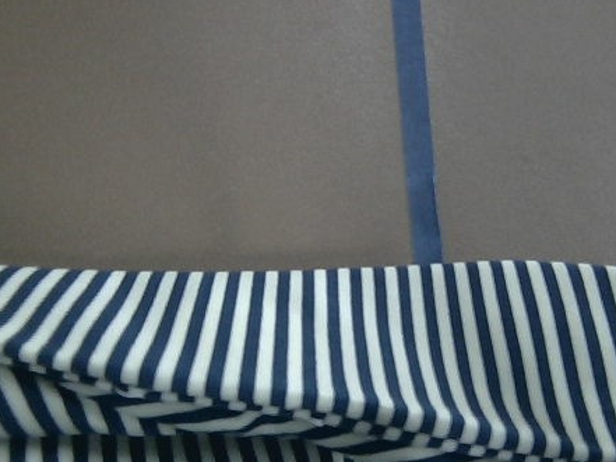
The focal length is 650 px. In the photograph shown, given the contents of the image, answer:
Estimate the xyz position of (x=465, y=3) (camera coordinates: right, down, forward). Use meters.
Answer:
(0.053, -0.076, 0.218)

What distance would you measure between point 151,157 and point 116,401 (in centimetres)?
6.8

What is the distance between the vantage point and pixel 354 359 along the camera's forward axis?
0.510 ft

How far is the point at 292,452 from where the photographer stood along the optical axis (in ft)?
0.54

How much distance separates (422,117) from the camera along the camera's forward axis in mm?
205

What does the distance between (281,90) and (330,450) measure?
0.342 ft

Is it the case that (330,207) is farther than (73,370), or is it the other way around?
(330,207)

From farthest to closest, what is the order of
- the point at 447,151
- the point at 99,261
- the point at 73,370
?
the point at 447,151, the point at 99,261, the point at 73,370

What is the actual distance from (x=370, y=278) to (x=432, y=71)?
77 millimetres

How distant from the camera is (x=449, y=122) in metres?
0.21

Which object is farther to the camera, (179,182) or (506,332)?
(179,182)

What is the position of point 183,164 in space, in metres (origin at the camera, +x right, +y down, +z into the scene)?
(-0.034, -0.019, 0.185)

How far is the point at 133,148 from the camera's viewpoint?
0.18 metres

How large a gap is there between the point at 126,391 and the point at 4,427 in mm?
28

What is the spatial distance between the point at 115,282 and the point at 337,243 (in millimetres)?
62

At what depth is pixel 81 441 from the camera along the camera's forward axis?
0.500ft

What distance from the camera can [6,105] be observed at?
0.18m

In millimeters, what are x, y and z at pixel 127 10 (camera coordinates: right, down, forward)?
(-51, -62, 192)

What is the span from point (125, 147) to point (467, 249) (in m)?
0.10

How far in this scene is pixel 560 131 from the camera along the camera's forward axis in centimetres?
21.7

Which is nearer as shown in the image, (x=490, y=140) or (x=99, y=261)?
(x=99, y=261)

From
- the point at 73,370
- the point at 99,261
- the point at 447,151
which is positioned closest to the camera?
the point at 73,370

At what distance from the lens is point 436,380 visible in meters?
0.16
